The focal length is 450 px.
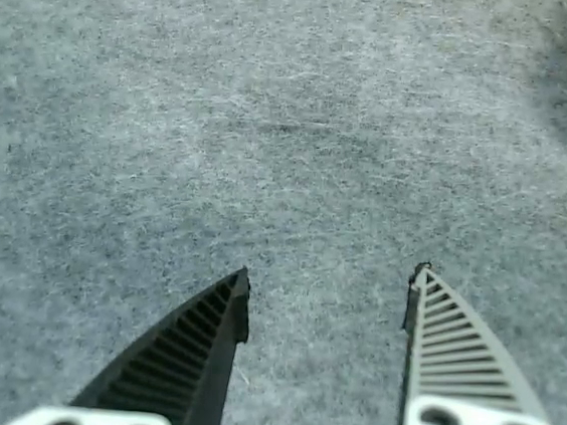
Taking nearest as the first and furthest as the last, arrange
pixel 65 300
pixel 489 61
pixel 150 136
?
pixel 65 300
pixel 150 136
pixel 489 61

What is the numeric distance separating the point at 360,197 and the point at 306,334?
5.7 cm

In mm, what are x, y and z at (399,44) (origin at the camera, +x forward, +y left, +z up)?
(208, -53, 76)

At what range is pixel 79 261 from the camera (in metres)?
0.162

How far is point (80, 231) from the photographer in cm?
16.5

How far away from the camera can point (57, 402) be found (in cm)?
14.6

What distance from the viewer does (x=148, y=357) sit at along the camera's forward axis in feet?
0.308

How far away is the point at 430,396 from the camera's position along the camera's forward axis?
0.081 m

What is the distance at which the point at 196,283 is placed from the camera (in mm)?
163

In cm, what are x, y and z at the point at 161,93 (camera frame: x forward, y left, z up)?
(18.8, 5.1, 4.9)

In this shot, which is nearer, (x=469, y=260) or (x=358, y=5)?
(x=469, y=260)

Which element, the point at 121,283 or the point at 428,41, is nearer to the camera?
the point at 121,283

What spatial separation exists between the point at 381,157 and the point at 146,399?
13.5 centimetres

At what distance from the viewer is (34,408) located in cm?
14.5

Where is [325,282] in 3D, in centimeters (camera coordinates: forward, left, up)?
(16.7, -1.5, -2.6)

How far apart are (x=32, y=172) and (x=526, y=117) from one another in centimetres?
20.5

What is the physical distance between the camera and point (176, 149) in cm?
18.0

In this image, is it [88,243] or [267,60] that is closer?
[88,243]

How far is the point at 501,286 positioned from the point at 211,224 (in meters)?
0.111

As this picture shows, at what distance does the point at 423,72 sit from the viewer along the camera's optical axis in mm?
203

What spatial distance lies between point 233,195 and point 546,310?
125 millimetres

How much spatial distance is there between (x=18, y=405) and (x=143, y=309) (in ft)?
0.156

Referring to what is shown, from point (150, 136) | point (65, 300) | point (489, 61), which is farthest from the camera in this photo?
point (489, 61)
